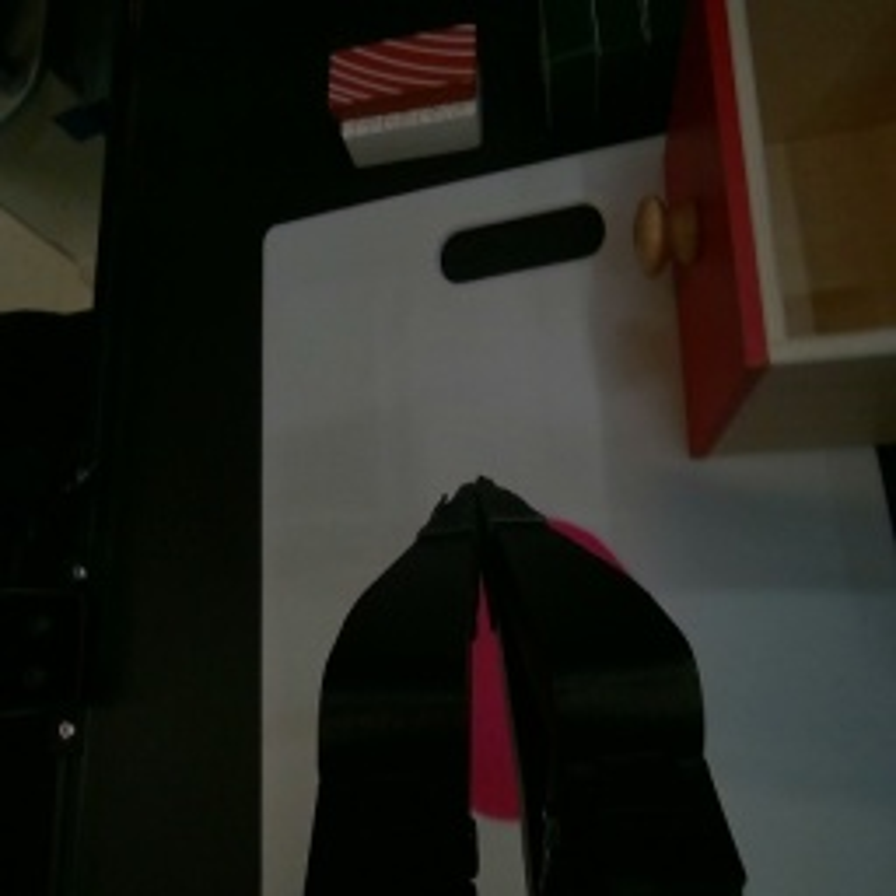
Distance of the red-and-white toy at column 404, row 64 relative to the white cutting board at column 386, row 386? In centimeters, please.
11.3

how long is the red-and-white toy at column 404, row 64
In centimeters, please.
7.1

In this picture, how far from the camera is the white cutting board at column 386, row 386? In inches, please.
10.2

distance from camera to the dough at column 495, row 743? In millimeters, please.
218

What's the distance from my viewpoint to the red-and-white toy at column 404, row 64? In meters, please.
0.255

